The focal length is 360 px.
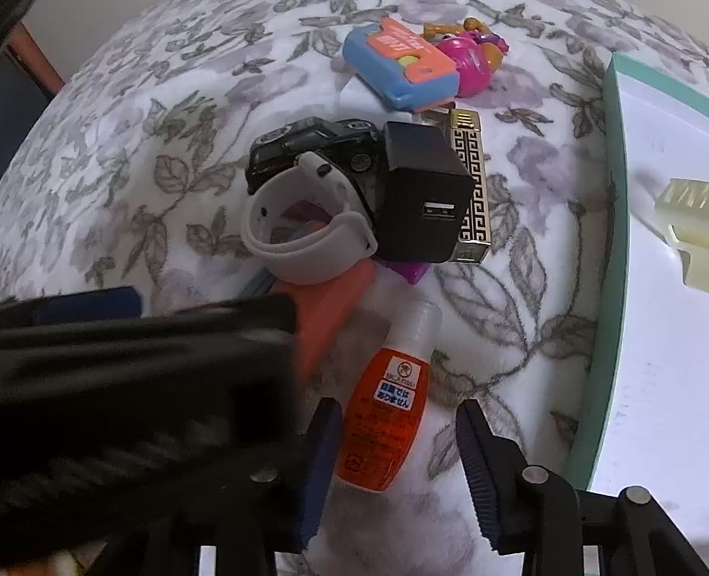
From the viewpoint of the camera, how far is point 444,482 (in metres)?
0.121

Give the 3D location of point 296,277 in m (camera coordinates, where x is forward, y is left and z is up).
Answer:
(0.133, 0.022, 0.004)

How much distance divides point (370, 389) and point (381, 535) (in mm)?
64

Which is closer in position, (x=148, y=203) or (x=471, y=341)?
(x=471, y=341)

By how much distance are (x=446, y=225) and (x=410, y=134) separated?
0.041 metres

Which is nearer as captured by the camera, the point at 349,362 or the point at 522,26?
the point at 349,362

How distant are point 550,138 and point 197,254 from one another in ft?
0.679

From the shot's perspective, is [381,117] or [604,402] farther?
[381,117]

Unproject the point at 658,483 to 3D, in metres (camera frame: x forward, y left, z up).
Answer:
(0.094, -0.131, -0.084)

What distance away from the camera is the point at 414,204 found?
0.120 meters

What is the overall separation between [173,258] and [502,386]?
0.184 metres

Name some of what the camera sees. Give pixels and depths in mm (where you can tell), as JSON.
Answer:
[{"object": "orange bottle", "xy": [388, 406], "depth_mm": 119}, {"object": "tray", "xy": [614, 266], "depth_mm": 117}, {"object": "cream clip", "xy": [705, 222]}, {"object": "flowered cloth", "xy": [117, 168], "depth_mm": 241}, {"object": "grey wristband", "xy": [302, 230]}]

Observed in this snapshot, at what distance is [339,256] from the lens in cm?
12.6

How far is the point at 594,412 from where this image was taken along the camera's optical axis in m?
0.101

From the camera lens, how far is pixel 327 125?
163 millimetres

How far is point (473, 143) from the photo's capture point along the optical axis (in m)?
0.150

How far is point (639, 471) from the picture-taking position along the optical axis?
99mm

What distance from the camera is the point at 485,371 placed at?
5.26 inches
